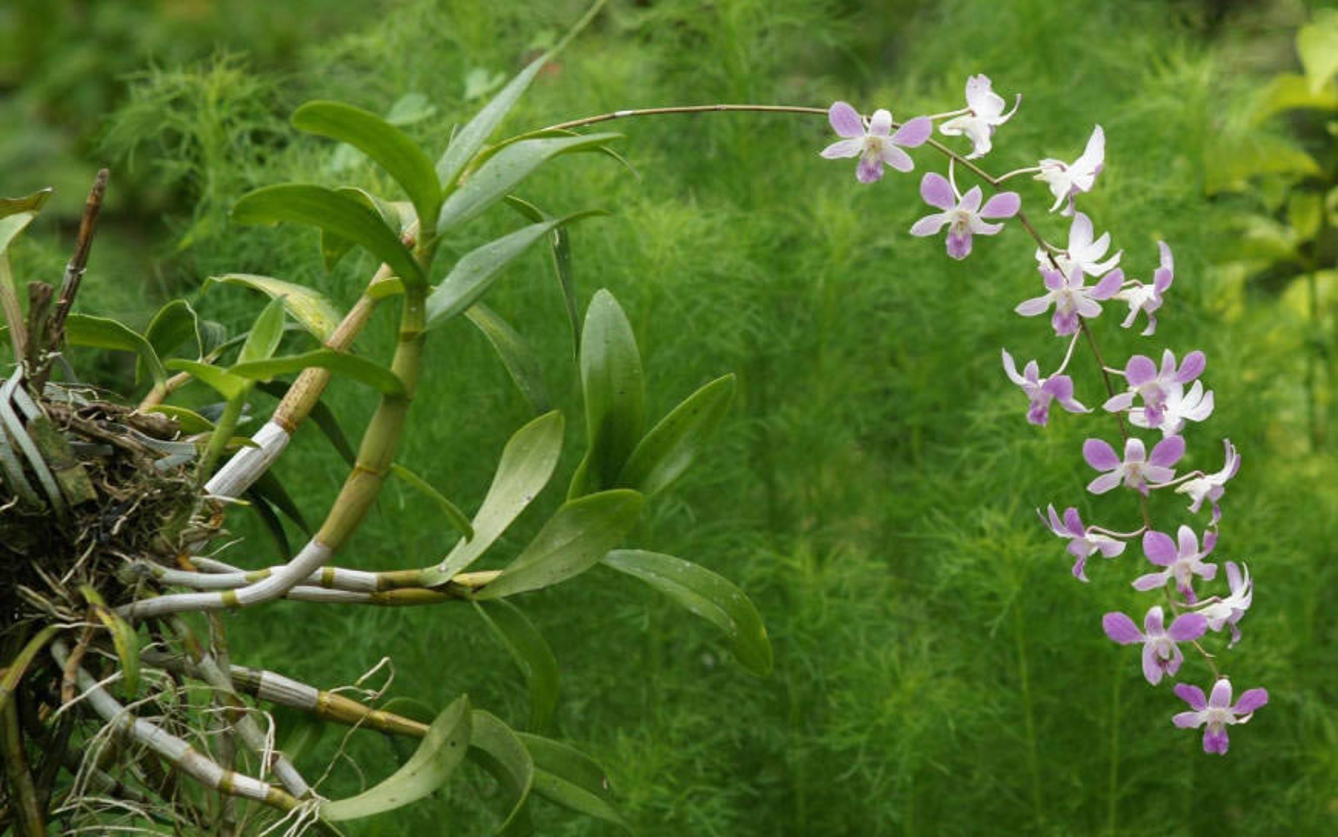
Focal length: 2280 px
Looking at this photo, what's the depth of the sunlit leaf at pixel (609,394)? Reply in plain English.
The depth is 36 inches.
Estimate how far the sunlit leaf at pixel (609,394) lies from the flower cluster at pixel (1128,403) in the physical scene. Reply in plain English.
Roughly 8 inches.
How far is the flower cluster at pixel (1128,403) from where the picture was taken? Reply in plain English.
I'd estimate 36 inches.
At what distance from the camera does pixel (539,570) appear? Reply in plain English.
I'd say 34 inches.
